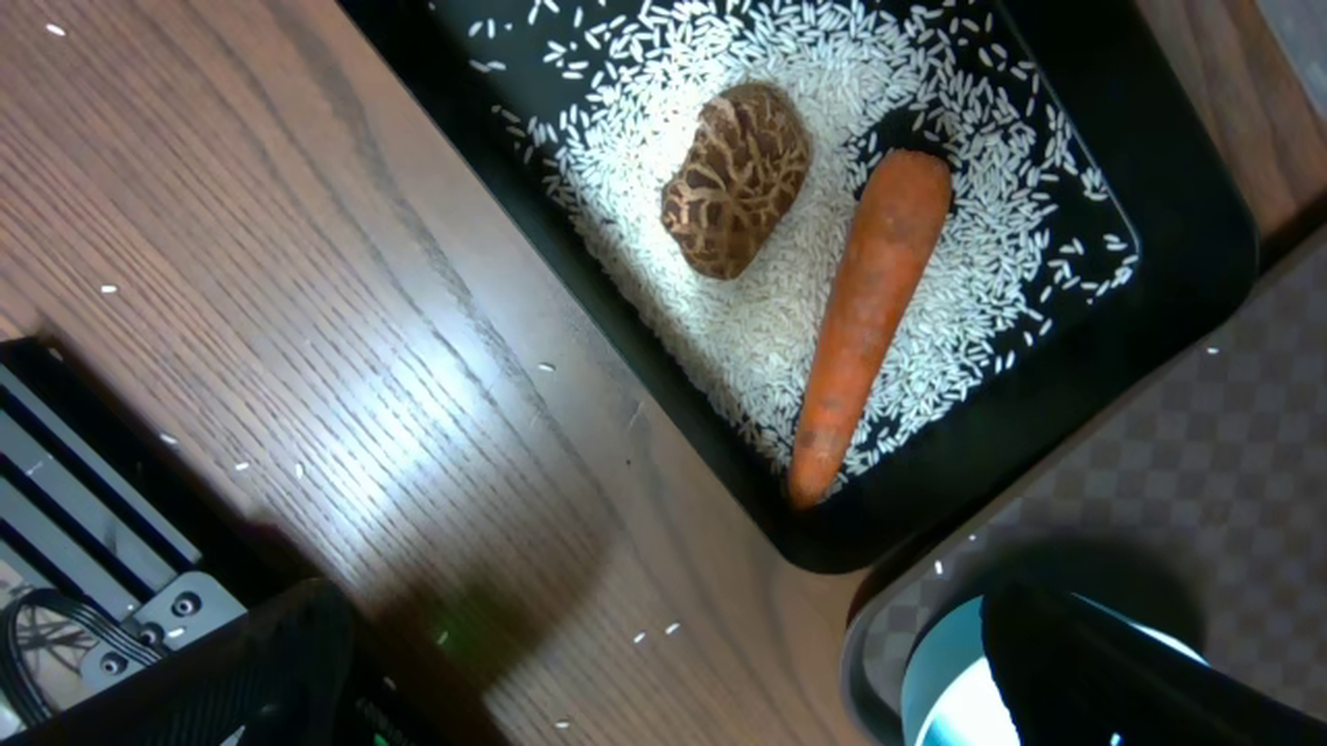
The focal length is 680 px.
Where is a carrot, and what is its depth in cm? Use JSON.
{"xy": [905, 197], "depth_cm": 22.1}
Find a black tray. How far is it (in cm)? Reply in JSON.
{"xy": [934, 483], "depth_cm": 25.9}
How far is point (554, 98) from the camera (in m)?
0.238
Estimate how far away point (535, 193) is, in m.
0.246
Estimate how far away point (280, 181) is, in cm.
24.4
